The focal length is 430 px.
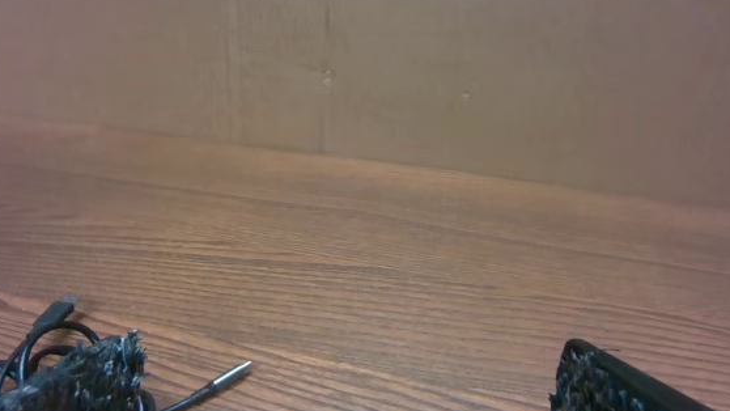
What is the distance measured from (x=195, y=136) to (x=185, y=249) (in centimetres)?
31.3

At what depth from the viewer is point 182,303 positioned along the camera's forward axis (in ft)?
1.15

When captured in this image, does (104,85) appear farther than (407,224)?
Yes

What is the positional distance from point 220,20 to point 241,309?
430mm

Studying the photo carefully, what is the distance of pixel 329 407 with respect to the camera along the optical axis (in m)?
0.28

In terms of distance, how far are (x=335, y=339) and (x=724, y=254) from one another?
1.437ft

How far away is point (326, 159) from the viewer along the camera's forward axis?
628 mm

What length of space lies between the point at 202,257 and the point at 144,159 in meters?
0.27

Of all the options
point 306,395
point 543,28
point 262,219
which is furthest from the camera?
point 543,28

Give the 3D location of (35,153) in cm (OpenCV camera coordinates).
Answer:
(-46.4, -7.3, 58.1)

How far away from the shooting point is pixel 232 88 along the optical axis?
2.054 ft

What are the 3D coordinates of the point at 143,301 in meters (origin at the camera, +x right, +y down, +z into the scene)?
(-0.185, 0.080, 0.349)

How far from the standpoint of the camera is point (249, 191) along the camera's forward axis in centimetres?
52.5

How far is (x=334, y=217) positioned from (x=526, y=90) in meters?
0.30

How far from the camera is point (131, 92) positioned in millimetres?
658

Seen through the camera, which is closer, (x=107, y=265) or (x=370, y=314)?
(x=370, y=314)

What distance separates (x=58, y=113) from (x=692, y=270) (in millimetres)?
920

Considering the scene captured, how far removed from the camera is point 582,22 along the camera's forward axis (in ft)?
1.67

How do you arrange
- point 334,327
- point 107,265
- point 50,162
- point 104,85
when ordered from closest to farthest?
point 334,327
point 107,265
point 50,162
point 104,85

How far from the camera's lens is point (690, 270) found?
17.30 inches

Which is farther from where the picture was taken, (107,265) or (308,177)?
(308,177)

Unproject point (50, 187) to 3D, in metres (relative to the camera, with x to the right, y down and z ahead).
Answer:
(-0.383, -0.021, 0.503)

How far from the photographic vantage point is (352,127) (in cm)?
62.0
